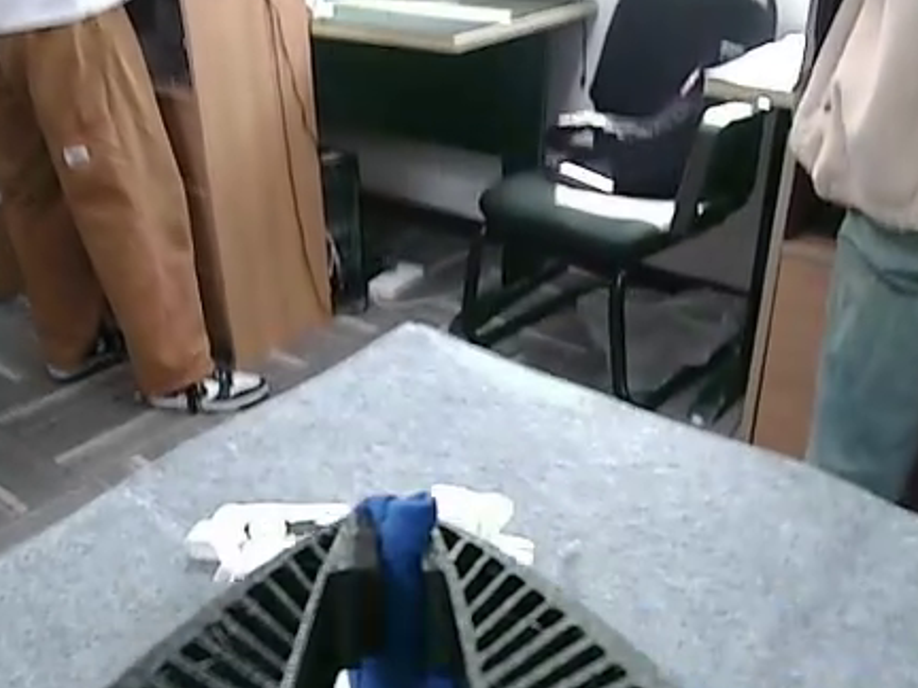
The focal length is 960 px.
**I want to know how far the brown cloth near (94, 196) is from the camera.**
1846 millimeters.

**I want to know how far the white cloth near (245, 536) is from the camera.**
549 millimeters.

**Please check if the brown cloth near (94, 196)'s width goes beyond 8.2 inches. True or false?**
True.

